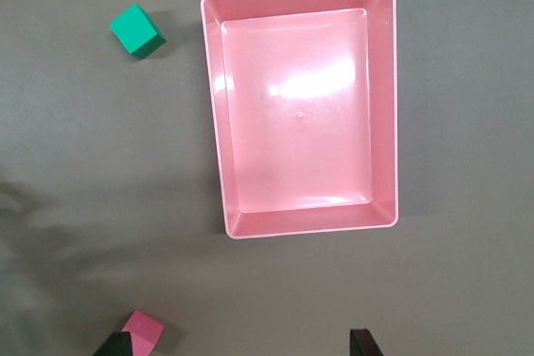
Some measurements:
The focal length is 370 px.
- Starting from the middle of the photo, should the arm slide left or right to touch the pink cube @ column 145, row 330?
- left
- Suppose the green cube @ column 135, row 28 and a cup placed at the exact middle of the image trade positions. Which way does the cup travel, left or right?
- left
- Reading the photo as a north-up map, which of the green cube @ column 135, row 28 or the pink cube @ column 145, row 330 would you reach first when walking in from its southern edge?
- the pink cube
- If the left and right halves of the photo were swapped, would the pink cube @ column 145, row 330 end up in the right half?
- yes
